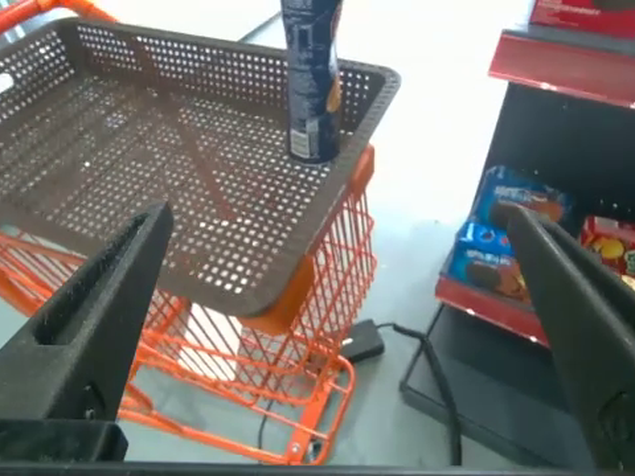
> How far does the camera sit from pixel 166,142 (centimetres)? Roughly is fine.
54 cm.
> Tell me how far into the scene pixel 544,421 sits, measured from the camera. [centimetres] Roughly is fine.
89 cm.
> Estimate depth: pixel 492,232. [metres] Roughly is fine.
0.66 m.
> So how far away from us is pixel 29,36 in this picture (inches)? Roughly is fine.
23 in.
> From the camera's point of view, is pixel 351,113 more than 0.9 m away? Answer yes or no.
No.
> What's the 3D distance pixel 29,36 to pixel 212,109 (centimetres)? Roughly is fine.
27 cm.
